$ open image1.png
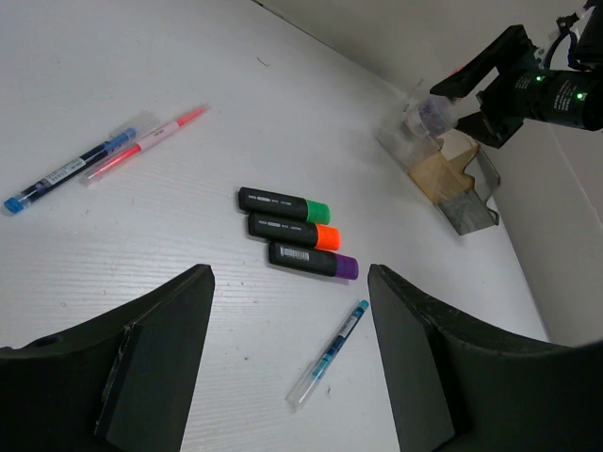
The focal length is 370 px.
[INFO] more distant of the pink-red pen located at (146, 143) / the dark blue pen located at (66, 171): the pink-red pen
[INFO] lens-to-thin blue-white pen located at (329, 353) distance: 0.34 meters
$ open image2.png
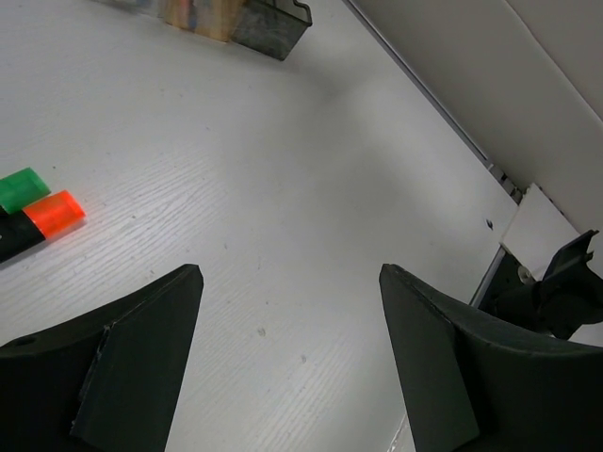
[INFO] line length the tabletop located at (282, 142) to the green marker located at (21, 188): 0.25 meters
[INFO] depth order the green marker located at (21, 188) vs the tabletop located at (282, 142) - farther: the tabletop
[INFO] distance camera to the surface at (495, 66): 0.57 meters
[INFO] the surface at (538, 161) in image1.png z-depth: 0.79 meters
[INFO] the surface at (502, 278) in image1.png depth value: 0.66 meters
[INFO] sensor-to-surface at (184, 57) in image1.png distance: 0.39 meters
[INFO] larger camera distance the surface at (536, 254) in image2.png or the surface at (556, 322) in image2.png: the surface at (536, 254) in image2.png
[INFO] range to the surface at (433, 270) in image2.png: 0.45 meters
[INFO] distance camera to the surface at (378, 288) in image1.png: 0.13 meters
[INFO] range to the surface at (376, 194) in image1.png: 0.51 meters
